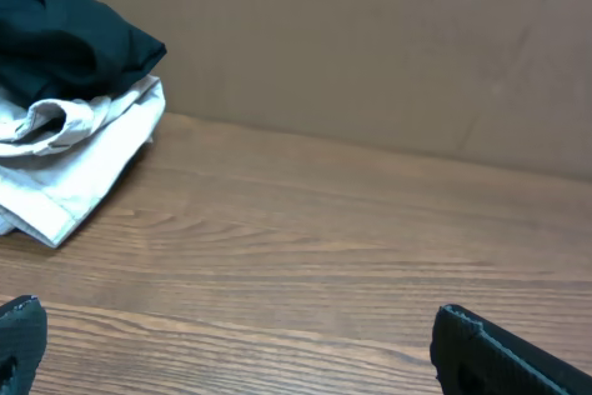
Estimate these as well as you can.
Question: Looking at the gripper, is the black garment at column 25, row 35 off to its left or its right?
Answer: Confirmed: left.

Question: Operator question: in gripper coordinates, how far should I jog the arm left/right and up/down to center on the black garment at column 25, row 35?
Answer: Shift 169 mm to the left and 32 mm up.

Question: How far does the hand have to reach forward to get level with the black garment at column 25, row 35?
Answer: Still 261 mm.

